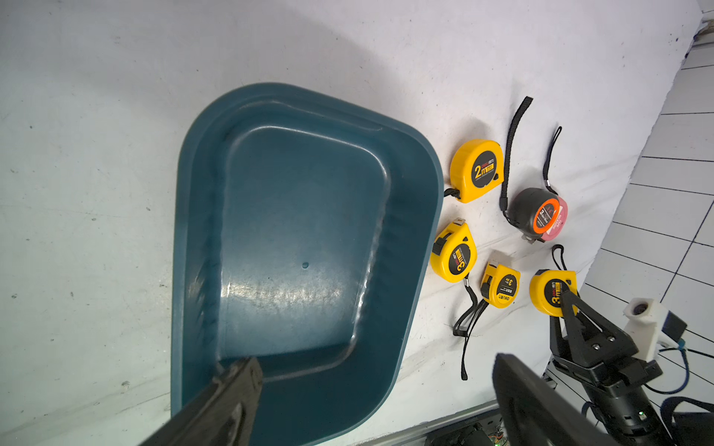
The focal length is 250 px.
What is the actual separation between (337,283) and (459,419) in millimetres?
396

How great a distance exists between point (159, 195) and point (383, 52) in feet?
0.631

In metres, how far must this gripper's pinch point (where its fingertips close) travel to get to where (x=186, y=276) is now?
0.104

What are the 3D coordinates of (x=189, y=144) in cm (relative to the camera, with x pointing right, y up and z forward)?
(-8.2, 3.4, 11.6)

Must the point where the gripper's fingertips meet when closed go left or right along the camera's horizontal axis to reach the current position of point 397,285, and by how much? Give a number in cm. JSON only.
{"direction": "right", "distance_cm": 3.0}

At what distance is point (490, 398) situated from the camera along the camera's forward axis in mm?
498

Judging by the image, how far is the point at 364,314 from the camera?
0.264 m

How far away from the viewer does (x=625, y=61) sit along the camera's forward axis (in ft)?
1.173

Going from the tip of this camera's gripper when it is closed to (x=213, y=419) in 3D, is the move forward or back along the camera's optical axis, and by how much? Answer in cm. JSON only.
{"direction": "back", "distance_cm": 2.4}

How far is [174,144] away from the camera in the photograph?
0.530 ft

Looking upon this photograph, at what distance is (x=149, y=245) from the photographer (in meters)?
0.172

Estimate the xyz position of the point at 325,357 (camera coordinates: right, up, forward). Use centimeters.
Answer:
(-4.1, -13.3, 26.3)

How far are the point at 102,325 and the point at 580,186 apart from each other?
1.950ft

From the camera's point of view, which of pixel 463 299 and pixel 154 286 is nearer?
pixel 154 286

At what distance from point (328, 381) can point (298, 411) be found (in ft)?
0.124

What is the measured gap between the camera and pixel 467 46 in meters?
0.235

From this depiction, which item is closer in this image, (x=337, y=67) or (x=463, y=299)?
(x=337, y=67)

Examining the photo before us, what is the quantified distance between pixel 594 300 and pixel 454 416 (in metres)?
0.391

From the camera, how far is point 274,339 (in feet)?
0.766

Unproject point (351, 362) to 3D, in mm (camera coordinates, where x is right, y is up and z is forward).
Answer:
(-14, -137, 262)

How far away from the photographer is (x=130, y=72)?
14.3 centimetres

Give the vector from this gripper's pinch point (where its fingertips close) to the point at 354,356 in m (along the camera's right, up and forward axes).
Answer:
(-0.011, -0.082, 0.168)

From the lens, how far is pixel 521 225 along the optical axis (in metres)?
0.317

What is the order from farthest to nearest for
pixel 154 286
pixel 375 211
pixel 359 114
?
1. pixel 375 211
2. pixel 154 286
3. pixel 359 114

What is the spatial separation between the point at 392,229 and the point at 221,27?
183mm

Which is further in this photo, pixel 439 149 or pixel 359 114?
pixel 439 149

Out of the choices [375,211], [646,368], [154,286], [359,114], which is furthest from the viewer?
[646,368]
